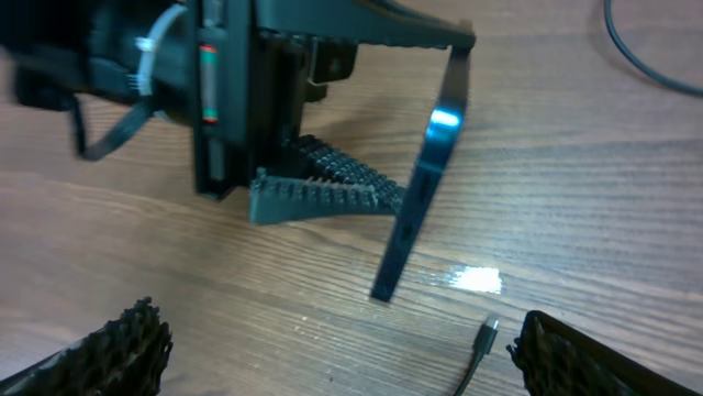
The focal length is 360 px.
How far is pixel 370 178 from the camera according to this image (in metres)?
0.188

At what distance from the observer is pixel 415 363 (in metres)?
0.285

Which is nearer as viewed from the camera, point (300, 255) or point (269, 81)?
point (269, 81)

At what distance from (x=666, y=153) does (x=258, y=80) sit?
1.027 ft

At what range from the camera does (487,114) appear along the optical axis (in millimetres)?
324

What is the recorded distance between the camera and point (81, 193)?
0.449 m

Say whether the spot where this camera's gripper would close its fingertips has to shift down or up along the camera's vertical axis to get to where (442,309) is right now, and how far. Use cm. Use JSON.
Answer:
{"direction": "down", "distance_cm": 5.7}

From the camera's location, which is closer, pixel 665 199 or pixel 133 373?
pixel 133 373

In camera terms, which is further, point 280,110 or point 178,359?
point 178,359

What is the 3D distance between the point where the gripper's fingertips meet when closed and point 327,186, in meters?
0.090

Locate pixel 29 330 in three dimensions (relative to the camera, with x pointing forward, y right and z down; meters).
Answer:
(0.414, -0.374, 0.157)

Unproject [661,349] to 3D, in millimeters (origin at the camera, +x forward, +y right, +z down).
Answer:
(243, 216, 105)

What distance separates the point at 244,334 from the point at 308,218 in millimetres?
218

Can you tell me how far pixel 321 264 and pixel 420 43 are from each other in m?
0.239

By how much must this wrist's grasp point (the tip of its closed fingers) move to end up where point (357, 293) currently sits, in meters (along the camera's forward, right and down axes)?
(0.219, 0.008, 0.050)

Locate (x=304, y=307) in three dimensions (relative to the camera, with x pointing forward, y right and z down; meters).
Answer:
(0.325, -0.040, 0.101)

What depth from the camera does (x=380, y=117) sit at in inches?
14.00

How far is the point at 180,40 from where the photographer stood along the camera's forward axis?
14.5 centimetres

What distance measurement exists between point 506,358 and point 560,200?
0.131 meters

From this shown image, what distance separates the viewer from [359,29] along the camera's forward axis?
12.4cm

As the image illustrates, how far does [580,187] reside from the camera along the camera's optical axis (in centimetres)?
28.5

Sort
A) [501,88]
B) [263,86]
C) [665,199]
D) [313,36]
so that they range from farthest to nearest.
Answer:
[501,88], [665,199], [263,86], [313,36]

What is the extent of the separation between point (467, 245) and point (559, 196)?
84mm

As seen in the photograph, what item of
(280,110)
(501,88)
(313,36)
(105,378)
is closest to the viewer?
(105,378)

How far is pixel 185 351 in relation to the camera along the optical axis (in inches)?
13.67

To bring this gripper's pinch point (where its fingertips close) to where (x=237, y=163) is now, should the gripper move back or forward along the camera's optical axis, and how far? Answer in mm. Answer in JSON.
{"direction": "forward", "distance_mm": 75}

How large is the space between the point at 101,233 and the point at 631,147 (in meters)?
0.545
